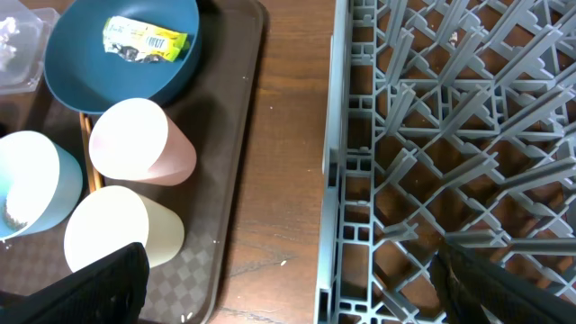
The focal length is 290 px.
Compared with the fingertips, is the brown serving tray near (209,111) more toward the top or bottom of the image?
Top
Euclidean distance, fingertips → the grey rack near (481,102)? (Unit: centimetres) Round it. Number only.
21
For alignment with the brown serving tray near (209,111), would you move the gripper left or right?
left
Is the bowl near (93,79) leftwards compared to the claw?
Yep
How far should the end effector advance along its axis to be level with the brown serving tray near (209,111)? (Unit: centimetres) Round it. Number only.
27
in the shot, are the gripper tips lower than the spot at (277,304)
Nope
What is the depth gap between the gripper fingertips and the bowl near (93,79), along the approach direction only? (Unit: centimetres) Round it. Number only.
32
